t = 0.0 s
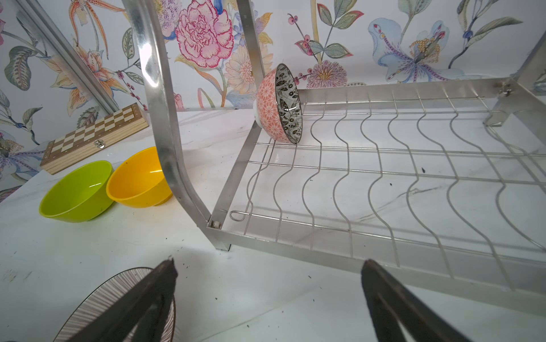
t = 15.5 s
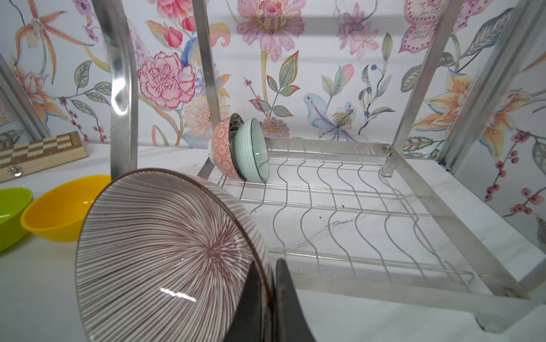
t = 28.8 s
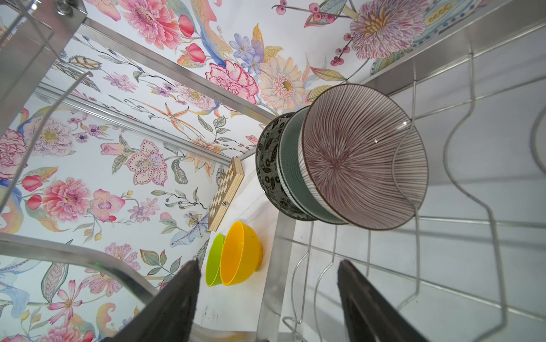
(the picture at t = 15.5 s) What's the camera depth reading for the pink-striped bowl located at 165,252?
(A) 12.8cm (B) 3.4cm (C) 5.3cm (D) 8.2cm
A
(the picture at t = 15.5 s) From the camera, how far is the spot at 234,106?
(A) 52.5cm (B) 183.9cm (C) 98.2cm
A
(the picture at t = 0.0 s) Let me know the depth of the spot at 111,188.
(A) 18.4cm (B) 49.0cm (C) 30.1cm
C
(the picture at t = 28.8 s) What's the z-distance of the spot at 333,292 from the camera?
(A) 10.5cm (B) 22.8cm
B
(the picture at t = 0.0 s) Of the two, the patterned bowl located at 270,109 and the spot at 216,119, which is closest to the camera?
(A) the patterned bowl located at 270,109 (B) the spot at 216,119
A
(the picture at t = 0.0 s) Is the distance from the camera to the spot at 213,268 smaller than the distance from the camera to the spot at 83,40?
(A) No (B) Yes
B
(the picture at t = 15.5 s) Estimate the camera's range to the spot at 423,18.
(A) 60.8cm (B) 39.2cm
B
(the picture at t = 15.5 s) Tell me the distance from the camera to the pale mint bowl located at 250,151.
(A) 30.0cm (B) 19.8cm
A
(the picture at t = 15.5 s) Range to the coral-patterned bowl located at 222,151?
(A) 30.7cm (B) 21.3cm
A
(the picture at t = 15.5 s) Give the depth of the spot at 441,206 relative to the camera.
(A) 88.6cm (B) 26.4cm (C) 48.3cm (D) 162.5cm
B
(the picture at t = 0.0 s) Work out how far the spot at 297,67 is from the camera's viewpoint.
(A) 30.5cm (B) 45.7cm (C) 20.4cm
B
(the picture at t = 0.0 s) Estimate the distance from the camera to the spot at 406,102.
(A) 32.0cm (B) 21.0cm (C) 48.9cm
A
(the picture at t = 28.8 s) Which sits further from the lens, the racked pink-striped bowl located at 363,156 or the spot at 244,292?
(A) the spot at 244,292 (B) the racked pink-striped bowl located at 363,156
A
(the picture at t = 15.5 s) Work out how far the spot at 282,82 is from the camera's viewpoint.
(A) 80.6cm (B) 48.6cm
B
